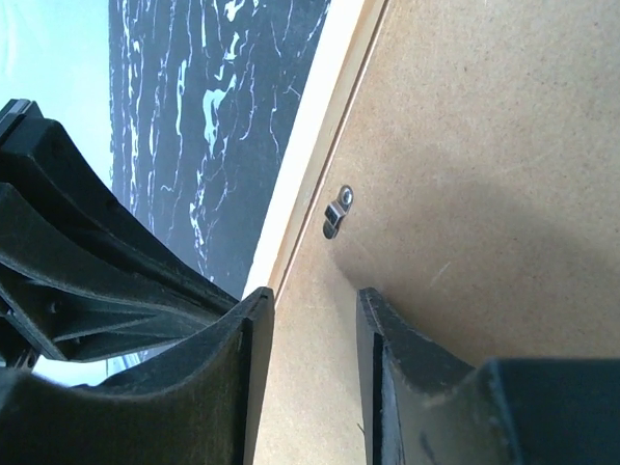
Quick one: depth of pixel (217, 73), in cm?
25.4 centimetres

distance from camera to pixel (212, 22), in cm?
25.2 centimetres

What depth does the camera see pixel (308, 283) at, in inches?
7.3 inches

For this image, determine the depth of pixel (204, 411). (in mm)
72 millimetres

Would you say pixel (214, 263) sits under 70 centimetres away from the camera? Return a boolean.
true

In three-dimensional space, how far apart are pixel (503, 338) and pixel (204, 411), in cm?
7.7 centimetres

